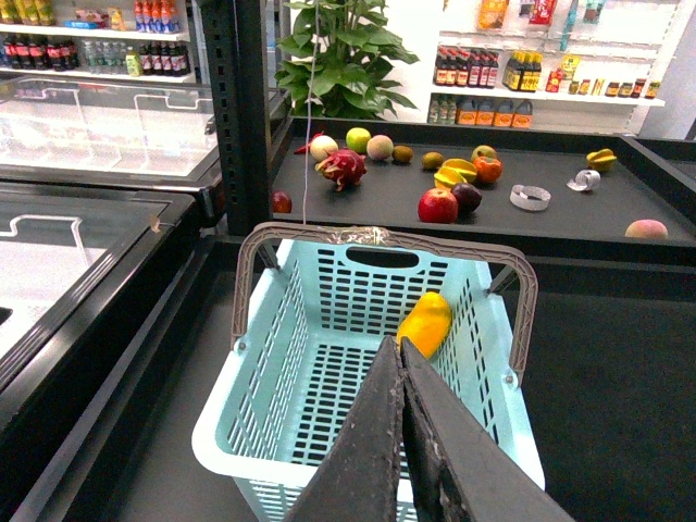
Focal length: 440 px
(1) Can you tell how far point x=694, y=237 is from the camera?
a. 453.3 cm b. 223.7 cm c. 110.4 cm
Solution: c
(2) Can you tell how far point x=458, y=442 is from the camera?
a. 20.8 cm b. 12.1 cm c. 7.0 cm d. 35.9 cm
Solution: c
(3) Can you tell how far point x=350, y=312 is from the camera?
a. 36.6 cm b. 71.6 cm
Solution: b
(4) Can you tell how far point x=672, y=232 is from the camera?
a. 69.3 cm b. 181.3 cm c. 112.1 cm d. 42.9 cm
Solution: c
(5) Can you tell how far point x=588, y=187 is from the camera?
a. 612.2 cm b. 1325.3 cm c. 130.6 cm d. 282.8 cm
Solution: c
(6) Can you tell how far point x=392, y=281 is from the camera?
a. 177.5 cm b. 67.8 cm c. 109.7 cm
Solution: b
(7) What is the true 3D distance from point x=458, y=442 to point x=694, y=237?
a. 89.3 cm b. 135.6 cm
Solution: b
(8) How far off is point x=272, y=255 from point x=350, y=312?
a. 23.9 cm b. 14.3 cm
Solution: a
